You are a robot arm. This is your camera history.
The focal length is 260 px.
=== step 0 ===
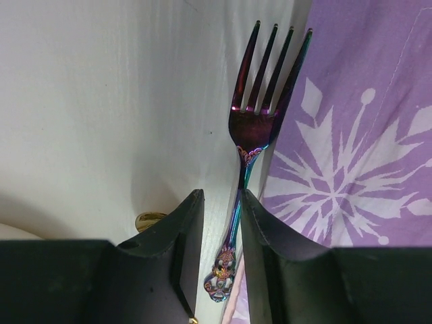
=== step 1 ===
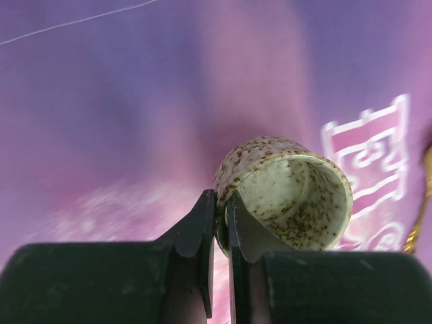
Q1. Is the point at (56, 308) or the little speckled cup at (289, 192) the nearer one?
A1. the point at (56, 308)

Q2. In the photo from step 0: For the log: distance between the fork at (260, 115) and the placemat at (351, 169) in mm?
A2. 59 mm

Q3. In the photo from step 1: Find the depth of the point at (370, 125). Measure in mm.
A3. 195 mm

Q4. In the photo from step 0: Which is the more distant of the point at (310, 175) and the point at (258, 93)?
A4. the point at (310, 175)

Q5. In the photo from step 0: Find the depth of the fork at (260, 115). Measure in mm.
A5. 128 mm

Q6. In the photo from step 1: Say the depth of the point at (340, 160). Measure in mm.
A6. 198 mm

